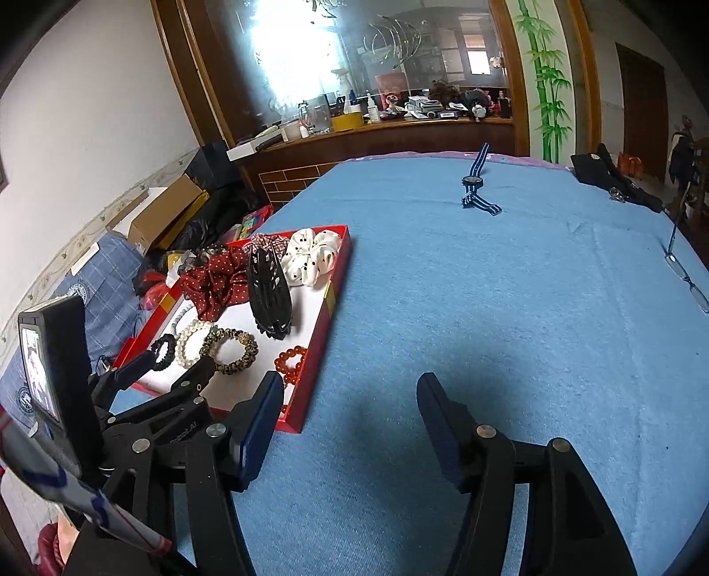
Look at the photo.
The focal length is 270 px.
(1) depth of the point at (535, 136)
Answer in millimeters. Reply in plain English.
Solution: The depth is 635 mm.
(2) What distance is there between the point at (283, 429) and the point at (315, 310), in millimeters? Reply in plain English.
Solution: About 130 mm, straight-line.
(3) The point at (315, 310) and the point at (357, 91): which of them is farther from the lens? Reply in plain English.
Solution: The point at (357, 91) is further.
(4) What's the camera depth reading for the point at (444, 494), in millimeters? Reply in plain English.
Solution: Its depth is about 137 mm.
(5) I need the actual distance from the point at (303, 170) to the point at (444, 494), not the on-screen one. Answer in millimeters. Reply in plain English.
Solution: Somewhere around 1110 mm.
